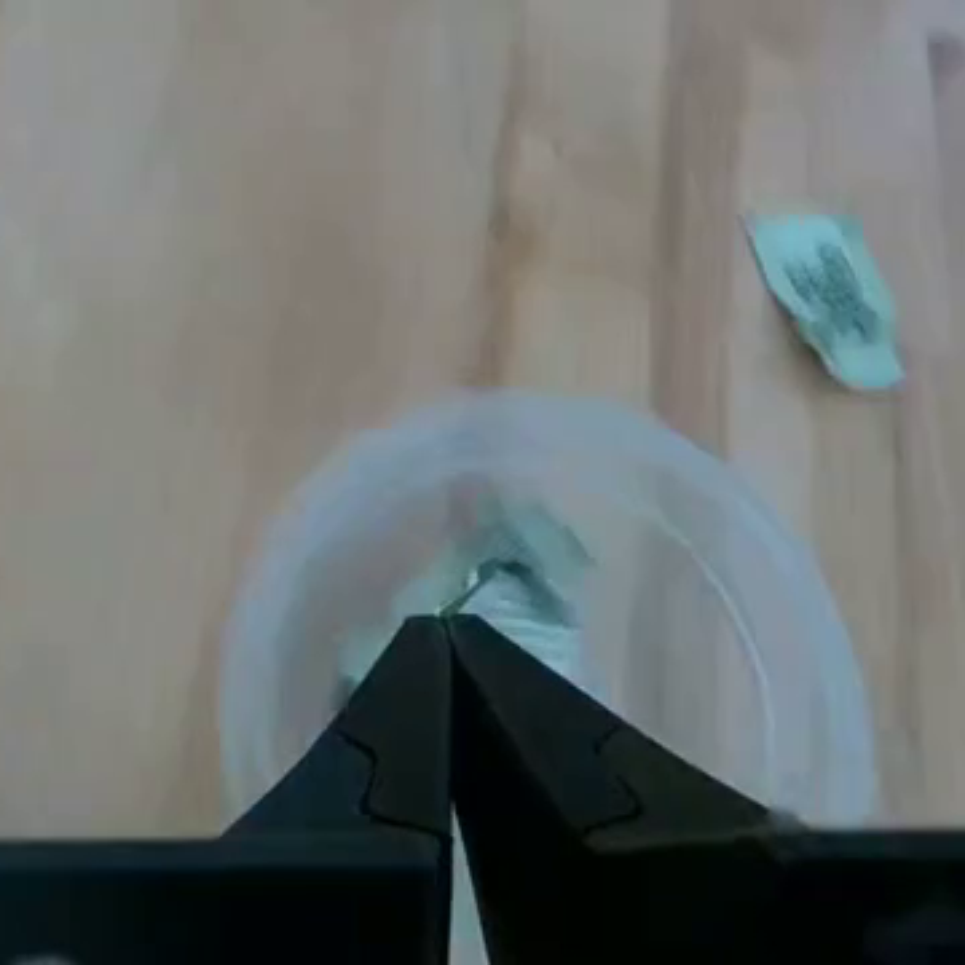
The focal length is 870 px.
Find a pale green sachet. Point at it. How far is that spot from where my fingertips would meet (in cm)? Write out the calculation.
Where the fingertips would meet: pixel (436, 643), depth ~ 11.0 cm
Pale green sachet: pixel (810, 245), depth ~ 24.5 cm
Ahead = object depth - fingertip depth = 24.5 - 11.0 = 13.5 cm
Right of the fingertips ~ 11.9 cm
Down from the fingertips ~ -8.9 cm
Distance = sqrt(ahead**2 + right**2 + down**2) = sqrt(13.5**2 + 11.9**2 + (-8.9)**2) = 20.1 cm
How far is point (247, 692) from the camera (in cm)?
17.9
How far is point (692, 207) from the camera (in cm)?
24.4
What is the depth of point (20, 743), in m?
0.17
